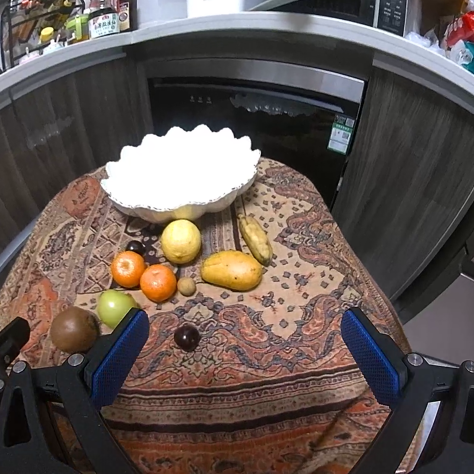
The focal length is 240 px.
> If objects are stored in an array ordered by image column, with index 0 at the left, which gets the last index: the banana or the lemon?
the banana
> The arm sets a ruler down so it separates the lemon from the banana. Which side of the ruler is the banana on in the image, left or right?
right
